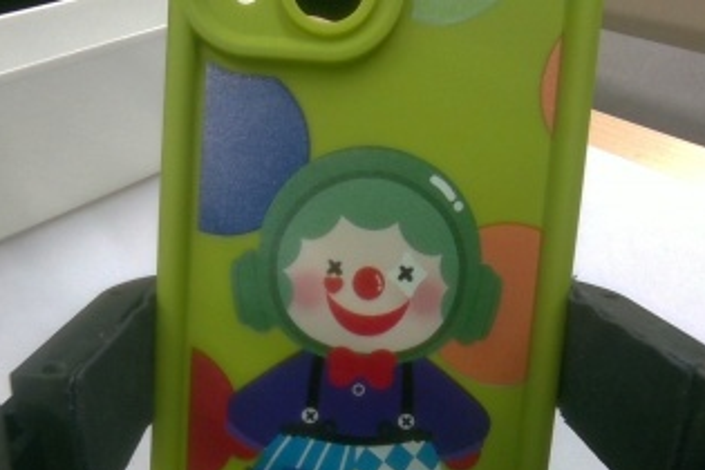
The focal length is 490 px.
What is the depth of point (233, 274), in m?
0.079
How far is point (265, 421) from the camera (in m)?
0.083
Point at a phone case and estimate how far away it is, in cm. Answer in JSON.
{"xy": [377, 119], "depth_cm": 7.6}
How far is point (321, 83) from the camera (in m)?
0.075
